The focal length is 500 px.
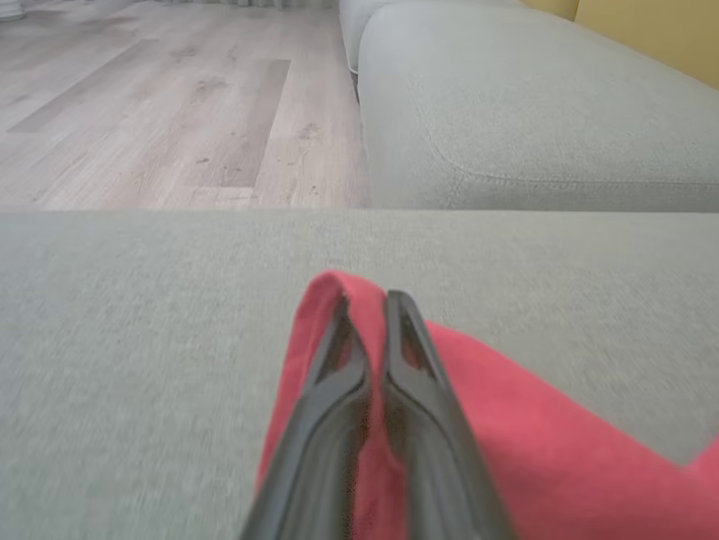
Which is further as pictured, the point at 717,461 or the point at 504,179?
the point at 504,179

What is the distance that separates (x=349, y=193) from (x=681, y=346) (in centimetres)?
96.9

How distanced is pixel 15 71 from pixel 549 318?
221.6 centimetres

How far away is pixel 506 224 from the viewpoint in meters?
0.350

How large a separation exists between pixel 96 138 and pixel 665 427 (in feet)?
4.911

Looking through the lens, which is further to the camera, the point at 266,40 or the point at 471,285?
the point at 266,40

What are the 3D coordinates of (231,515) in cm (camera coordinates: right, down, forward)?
(-4.3, 8.3, 16.7)

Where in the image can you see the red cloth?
[638, 488]

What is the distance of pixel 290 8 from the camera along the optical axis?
10.328ft

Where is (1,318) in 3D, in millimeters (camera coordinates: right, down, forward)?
(-179, 24, 249)

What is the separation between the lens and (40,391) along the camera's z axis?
21.0 cm

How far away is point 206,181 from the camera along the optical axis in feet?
3.877

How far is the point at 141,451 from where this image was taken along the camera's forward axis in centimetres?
18.6

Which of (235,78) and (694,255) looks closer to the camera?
(694,255)

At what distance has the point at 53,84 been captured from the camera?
1.713 metres

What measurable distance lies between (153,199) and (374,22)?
0.716m

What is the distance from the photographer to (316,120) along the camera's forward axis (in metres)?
1.540

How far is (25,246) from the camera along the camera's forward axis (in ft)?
1.012
